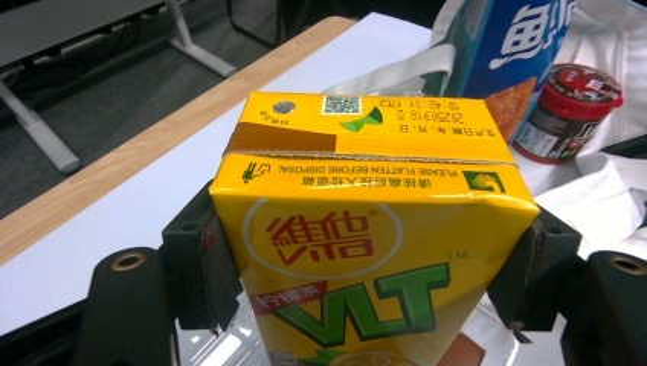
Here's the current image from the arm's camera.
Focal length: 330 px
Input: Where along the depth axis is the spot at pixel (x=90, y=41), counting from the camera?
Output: 176.3 centimeters
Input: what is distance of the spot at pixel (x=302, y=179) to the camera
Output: 7.2 centimeters
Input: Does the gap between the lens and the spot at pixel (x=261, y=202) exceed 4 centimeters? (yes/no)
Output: Yes
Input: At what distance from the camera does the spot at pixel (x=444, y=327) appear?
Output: 9.6 centimeters
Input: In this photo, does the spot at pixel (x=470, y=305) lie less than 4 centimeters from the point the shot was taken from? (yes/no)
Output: No
